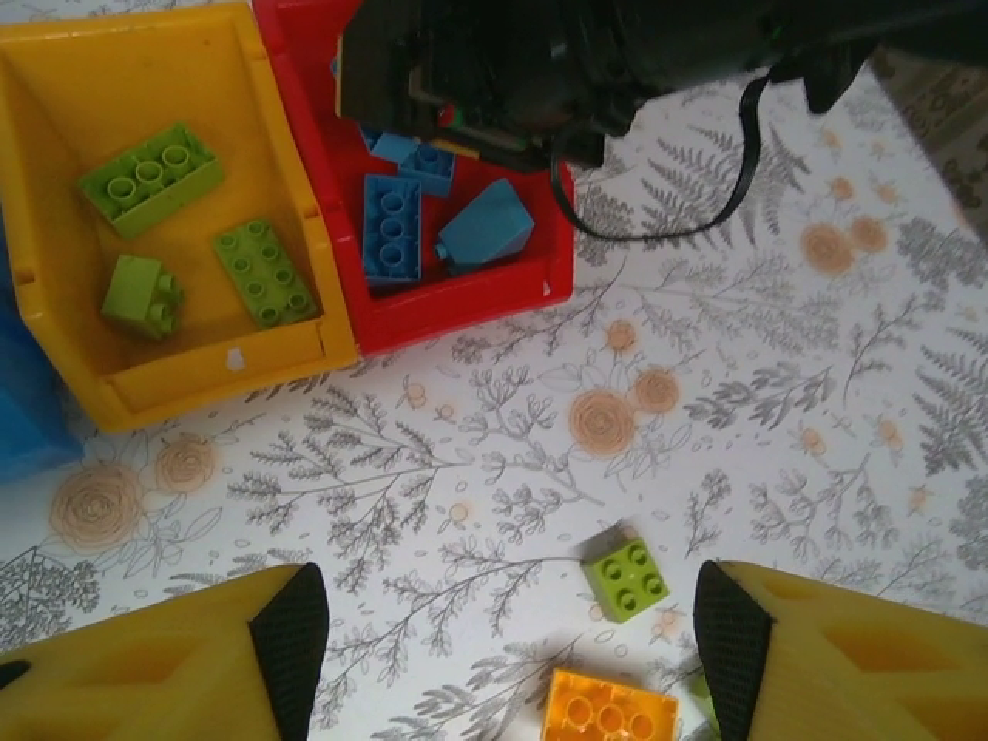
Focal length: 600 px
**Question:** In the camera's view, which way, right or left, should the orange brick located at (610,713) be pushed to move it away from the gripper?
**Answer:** Right.

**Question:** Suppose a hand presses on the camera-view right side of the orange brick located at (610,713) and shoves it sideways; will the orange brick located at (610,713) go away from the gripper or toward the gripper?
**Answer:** Toward the gripper.

